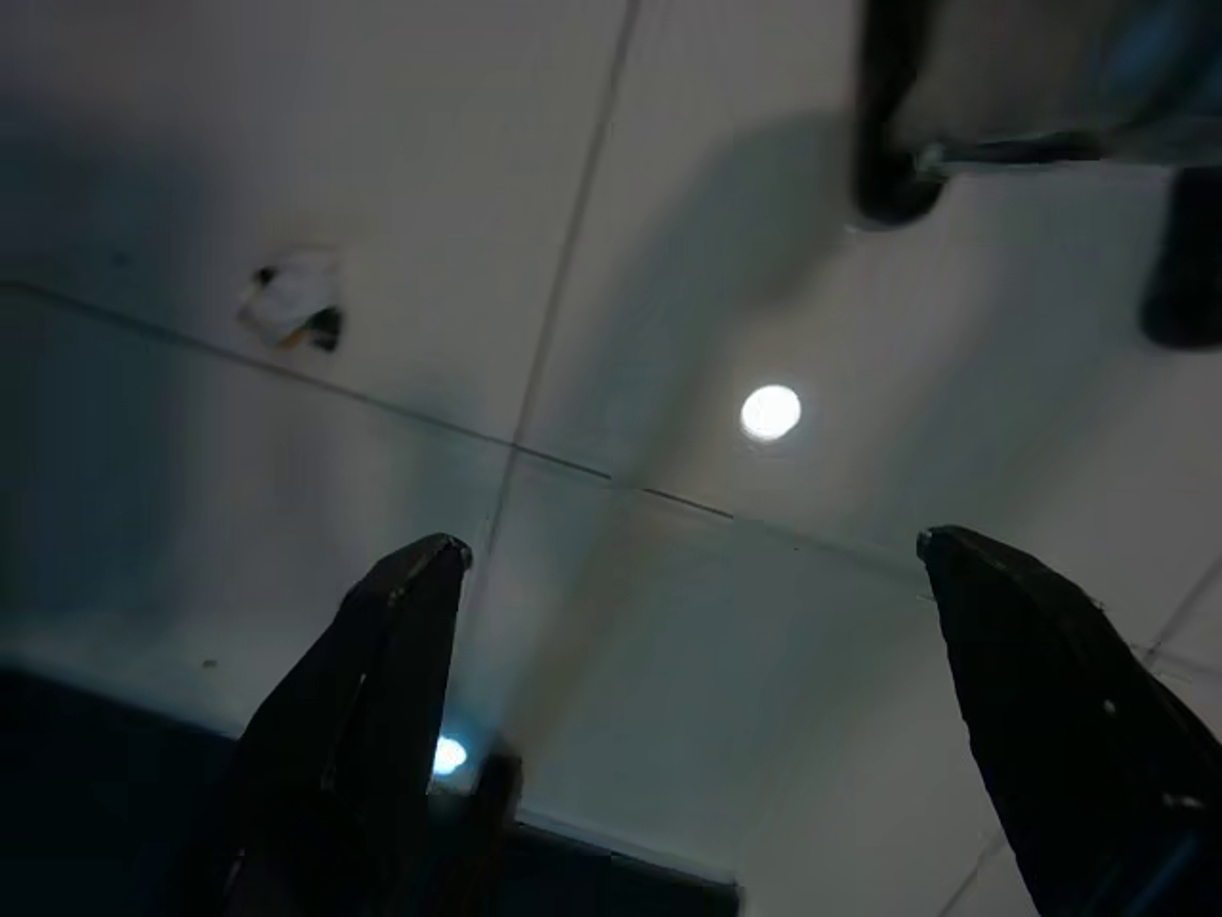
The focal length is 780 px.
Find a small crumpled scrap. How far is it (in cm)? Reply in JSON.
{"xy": [291, 302], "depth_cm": 63.2}
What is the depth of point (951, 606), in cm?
10.4
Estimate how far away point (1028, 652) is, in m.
0.085
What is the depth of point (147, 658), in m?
0.854
